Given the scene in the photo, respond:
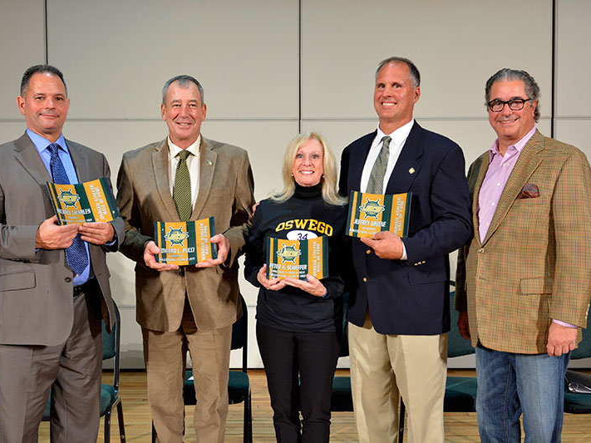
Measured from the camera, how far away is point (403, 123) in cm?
235

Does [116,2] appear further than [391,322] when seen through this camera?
Yes

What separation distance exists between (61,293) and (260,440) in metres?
1.64

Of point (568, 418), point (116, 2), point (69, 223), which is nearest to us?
point (69, 223)

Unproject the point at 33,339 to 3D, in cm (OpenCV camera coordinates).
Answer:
(-103, 47, 214)

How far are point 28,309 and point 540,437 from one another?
6.71ft

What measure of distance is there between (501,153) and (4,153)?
202cm

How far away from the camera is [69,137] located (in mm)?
4550

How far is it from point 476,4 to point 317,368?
11.6ft

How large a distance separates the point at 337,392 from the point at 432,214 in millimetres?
1021

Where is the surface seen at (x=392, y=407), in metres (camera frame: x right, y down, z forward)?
(0.42, 0.80, 2.37)

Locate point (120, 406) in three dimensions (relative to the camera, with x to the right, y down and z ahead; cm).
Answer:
(-92, 97, 286)

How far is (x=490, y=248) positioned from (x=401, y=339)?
1.64ft

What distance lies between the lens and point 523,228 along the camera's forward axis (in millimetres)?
2099

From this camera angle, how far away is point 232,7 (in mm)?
4469

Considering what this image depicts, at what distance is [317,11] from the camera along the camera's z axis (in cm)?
448

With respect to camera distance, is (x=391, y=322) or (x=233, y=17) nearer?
(x=391, y=322)

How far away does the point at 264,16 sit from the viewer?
14.7 feet

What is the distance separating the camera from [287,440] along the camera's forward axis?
2.36 m

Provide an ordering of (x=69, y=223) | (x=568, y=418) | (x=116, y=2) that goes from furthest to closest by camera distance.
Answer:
(x=116, y=2)
(x=568, y=418)
(x=69, y=223)

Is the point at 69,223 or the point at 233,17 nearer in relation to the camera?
the point at 69,223

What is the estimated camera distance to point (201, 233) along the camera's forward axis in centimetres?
225

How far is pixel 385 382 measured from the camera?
234cm
